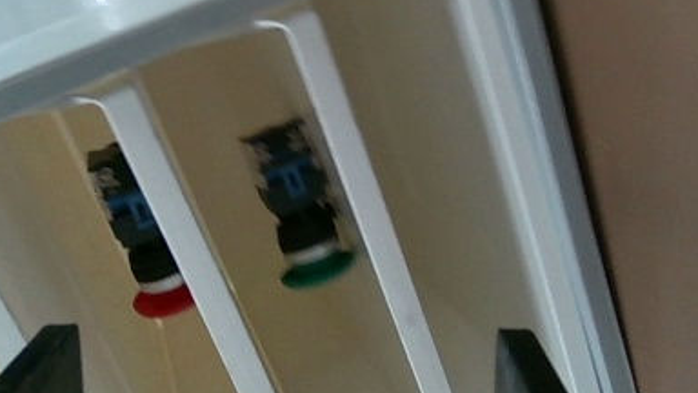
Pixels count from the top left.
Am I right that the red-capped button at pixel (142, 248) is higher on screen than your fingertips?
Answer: Yes.
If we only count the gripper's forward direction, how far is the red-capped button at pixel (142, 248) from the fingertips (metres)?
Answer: Roughly 0.145 m.
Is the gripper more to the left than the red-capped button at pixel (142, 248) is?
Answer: No.
